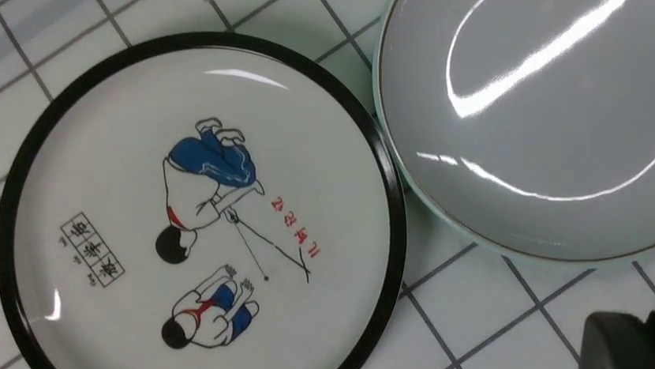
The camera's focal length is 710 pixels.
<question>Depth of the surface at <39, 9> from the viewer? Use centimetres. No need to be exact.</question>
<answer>37 centimetres</answer>
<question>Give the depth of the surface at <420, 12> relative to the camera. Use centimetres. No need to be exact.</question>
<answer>34 centimetres</answer>
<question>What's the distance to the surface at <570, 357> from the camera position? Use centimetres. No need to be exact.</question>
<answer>32 centimetres</answer>
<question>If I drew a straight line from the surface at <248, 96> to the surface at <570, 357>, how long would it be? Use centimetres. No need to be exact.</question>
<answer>19 centimetres</answer>
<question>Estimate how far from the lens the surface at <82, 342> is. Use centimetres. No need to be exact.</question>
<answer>34 centimetres</answer>
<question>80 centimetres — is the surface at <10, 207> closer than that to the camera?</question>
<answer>yes</answer>
